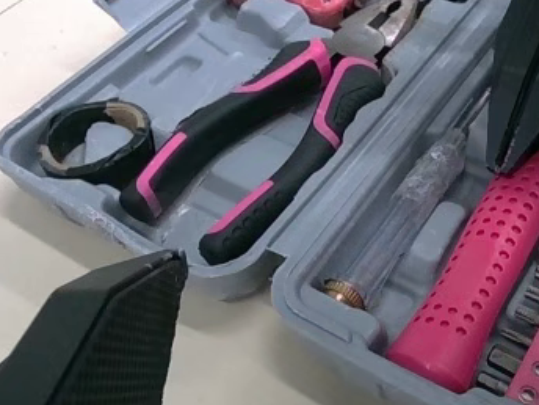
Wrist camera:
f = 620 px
0.37 inches: is the pink-handled screwdriver seen at (439, 346) wider than that? Return a boolean.
true
Depth to the pink-handled screwdriver seen at (439, 346), please. Reply in plain English.
Along the camera's viewing axis, the pink-handled screwdriver seen at (439, 346) is 6 inches out.
